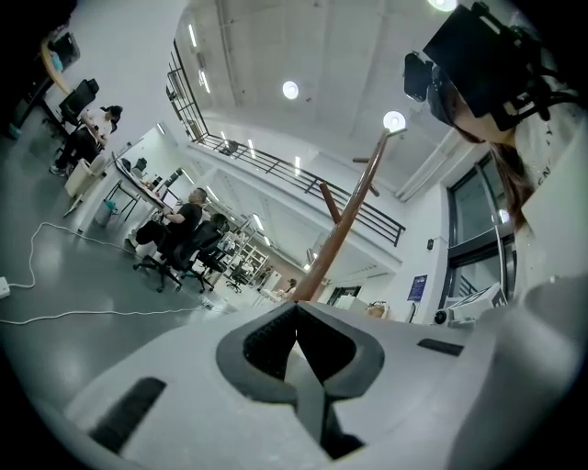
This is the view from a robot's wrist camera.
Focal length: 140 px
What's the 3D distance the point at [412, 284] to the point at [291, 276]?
~16.9ft.
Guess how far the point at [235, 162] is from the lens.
~12.4ft.
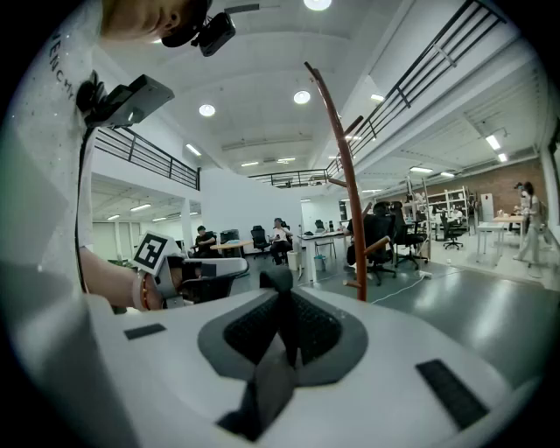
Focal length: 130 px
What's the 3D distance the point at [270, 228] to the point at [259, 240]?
~2.1ft.
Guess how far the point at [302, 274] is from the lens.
~8.8ft.
